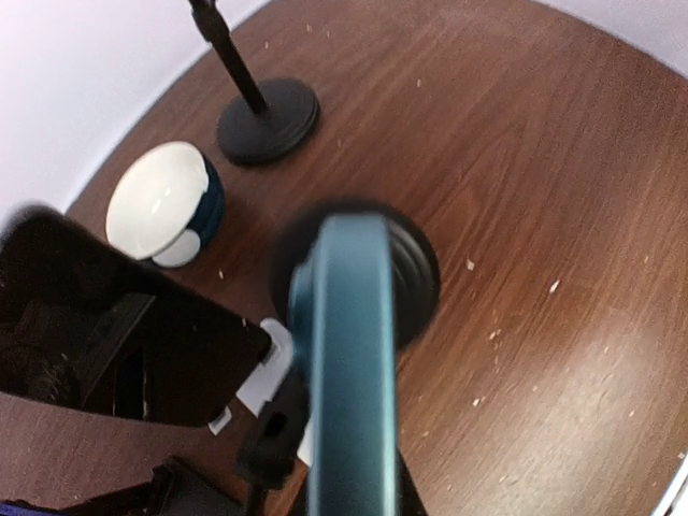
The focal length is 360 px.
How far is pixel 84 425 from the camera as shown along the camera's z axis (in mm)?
283

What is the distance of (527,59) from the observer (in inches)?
12.56

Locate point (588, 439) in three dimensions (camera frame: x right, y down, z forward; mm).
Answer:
(170, 123, 204)

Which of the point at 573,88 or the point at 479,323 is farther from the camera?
the point at 573,88

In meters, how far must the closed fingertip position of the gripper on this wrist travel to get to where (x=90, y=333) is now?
0.10

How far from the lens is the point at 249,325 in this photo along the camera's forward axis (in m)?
0.17

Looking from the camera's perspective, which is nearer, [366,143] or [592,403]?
[592,403]

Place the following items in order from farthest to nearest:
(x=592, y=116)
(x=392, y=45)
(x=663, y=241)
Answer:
1. (x=392, y=45)
2. (x=592, y=116)
3. (x=663, y=241)

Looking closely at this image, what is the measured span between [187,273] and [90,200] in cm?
22.3

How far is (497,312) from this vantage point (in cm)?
24.8

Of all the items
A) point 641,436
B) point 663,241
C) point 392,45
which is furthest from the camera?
point 392,45

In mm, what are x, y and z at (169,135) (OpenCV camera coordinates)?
(-224, -162, 382)

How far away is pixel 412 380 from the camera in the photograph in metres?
0.24

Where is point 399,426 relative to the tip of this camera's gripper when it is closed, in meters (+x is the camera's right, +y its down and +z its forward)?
(0.031, 0.057, 0.143)

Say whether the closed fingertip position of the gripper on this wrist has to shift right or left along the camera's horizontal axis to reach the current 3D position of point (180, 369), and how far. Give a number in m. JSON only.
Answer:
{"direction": "left", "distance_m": 0.080}

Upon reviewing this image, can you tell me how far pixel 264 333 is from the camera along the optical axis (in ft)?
0.60

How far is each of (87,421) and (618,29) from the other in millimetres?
792

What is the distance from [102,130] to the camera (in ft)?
1.29

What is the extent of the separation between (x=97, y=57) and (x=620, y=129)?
611 mm

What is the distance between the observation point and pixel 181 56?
0.42m

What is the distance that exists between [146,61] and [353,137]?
336 mm

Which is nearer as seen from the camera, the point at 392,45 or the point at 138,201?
the point at 138,201

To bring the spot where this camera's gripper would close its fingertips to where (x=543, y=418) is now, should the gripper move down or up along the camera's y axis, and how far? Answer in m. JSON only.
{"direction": "down", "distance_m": 0.053}

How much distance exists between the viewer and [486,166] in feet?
0.94

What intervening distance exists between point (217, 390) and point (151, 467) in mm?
179

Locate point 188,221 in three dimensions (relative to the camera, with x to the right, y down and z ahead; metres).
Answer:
(-0.124, -0.035, 0.252)

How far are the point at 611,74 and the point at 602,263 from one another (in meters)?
0.24
